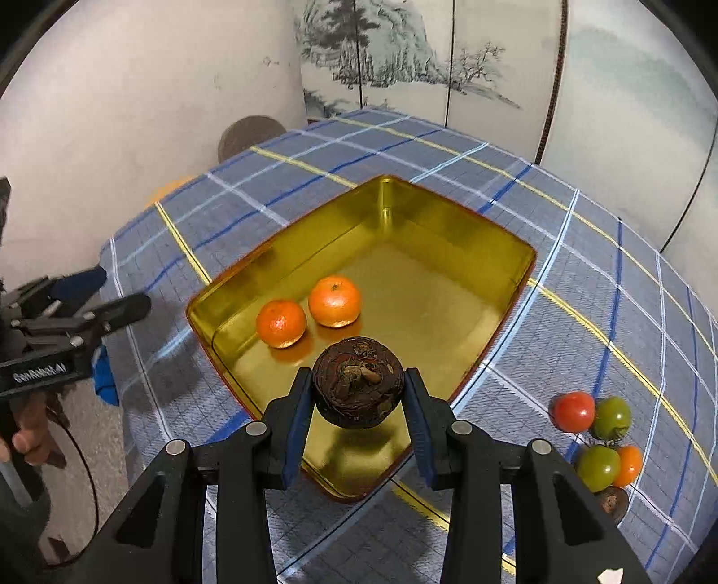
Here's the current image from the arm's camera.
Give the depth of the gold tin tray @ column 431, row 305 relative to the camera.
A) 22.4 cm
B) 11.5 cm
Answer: A
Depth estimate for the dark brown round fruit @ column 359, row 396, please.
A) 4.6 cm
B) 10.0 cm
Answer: B
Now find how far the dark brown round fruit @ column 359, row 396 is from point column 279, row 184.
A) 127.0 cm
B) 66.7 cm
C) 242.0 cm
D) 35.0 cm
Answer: D
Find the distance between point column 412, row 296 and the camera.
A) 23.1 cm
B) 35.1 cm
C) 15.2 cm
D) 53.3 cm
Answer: A
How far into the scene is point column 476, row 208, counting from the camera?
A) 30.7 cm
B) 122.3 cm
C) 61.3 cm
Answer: A
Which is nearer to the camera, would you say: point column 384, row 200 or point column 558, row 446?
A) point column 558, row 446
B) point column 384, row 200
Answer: A
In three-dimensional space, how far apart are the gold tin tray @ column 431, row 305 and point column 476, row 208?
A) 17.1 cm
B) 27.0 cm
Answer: A
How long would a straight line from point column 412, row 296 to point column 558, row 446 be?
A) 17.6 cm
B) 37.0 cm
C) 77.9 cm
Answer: A
